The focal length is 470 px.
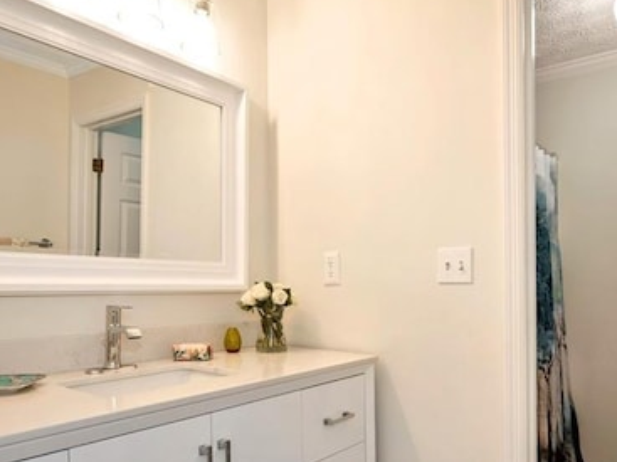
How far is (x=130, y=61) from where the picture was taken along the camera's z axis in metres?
1.66

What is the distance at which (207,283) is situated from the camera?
1802 mm

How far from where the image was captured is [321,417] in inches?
54.7

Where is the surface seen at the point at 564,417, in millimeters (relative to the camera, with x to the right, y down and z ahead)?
(1325, 965, 2260)

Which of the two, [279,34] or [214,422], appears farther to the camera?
[279,34]

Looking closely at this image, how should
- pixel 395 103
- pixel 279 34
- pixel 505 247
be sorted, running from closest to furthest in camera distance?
pixel 505 247
pixel 395 103
pixel 279 34

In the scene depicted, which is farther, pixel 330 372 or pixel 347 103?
pixel 347 103

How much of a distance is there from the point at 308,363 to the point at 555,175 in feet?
5.96

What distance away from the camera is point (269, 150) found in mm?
2085

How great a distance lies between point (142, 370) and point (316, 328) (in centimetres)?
67

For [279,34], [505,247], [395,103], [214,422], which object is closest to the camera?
[214,422]

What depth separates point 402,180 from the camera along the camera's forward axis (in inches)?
65.4

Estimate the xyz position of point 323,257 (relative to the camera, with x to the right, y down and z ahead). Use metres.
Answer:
(0.07, 0.11, 1.86)

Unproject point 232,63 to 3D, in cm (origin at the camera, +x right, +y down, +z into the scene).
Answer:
(-29, -66, 200)

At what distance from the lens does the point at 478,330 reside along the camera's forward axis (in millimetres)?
1437

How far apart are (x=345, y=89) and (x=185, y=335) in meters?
1.09

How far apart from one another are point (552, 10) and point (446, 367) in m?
1.82

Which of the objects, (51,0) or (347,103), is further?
(347,103)

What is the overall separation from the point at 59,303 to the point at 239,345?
619 mm

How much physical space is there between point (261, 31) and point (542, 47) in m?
1.56

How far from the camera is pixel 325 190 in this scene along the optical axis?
188cm

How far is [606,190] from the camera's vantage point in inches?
101

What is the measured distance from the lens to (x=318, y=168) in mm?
1914
